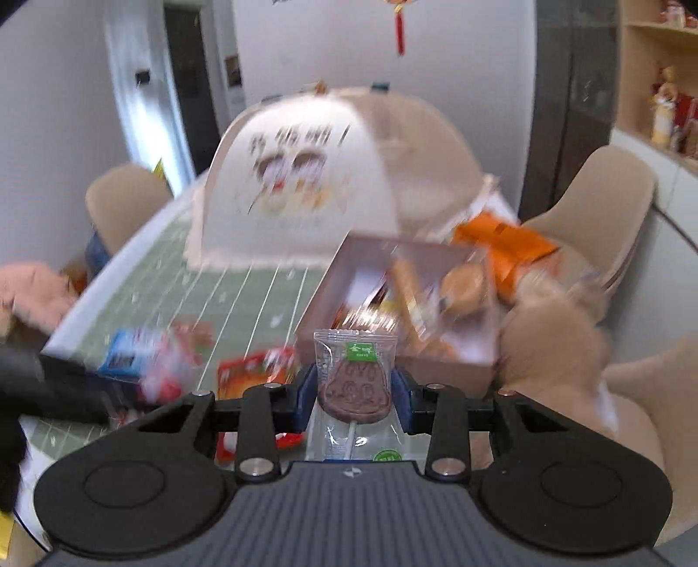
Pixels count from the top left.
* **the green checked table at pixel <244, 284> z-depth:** 48.6 cm.
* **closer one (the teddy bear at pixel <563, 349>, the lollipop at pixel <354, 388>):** The lollipop.
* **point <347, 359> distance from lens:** 13.2 cm.
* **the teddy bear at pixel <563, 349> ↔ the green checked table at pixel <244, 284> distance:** 43.5 cm.
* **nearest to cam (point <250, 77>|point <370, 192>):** Point <370, 192>.
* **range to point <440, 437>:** 6.8 cm.
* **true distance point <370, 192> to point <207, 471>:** 47.9 cm.
